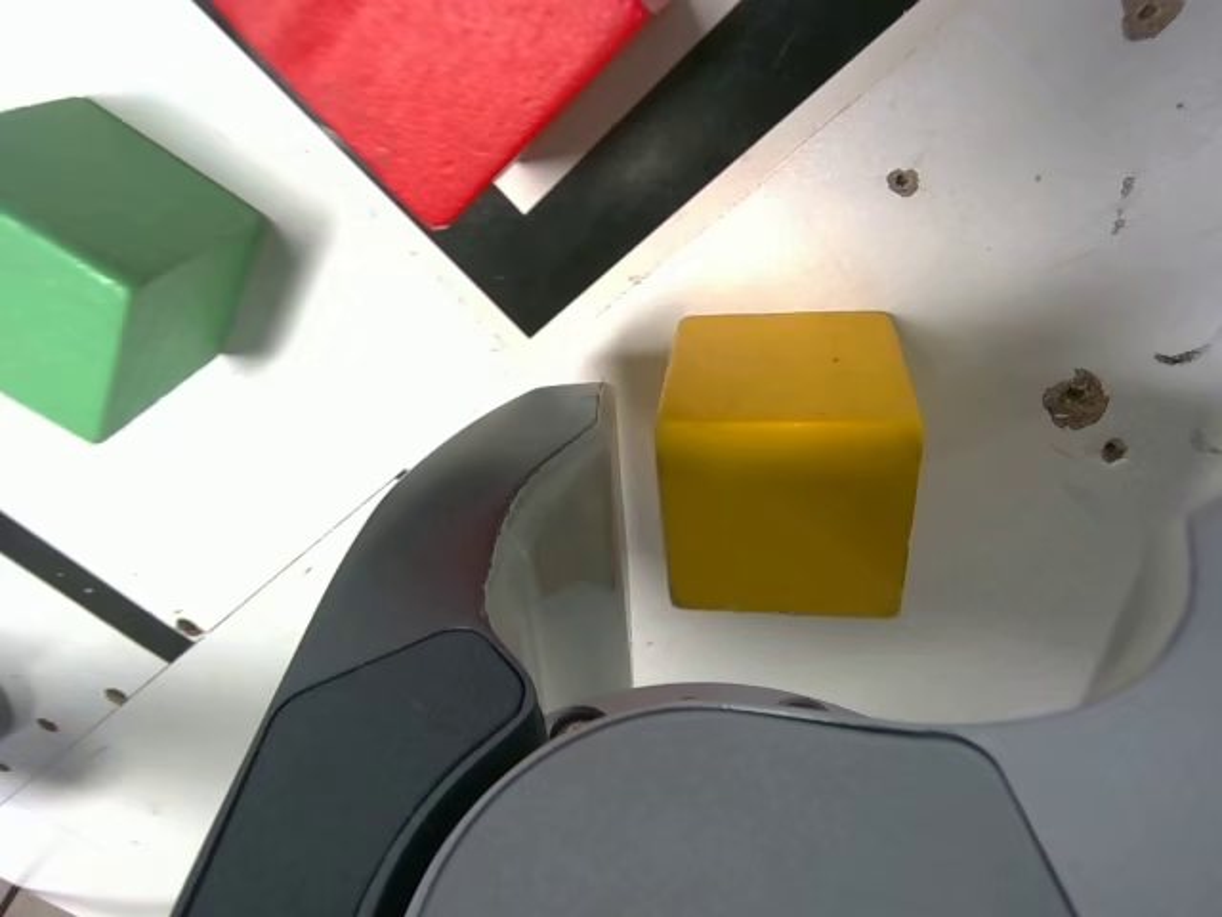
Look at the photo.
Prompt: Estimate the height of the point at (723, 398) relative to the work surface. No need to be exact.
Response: about 3 centimetres

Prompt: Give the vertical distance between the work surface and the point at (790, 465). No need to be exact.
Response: about 4 centimetres

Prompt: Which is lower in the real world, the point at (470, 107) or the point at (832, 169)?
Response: the point at (832, 169)

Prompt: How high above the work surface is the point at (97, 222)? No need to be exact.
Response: about 3 centimetres

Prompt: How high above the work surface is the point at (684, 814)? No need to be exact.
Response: about 11 centimetres

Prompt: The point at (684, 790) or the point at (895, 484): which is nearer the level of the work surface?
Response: the point at (895, 484)

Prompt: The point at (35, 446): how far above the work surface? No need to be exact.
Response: about 0 centimetres

